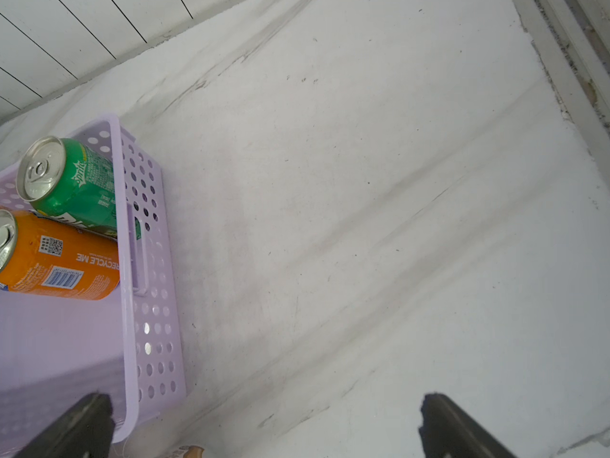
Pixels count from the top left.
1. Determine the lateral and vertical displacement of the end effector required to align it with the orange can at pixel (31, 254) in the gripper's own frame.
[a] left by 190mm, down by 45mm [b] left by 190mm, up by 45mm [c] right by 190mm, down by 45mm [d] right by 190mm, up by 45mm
[a] left by 190mm, down by 45mm
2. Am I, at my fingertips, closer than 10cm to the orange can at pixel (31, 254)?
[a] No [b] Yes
[a] No
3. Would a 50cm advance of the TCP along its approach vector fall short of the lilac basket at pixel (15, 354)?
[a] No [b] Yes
[a] No
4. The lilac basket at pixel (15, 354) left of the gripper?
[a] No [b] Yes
[b] Yes
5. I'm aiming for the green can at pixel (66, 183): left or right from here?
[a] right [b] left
[b] left
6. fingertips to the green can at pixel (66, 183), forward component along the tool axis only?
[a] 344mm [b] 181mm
[b] 181mm
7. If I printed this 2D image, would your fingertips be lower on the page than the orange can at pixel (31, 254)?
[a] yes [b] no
[a] yes
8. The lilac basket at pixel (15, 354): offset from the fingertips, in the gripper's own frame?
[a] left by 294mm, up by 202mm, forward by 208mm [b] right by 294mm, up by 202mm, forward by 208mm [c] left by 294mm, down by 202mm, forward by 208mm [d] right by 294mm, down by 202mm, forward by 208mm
[c] left by 294mm, down by 202mm, forward by 208mm
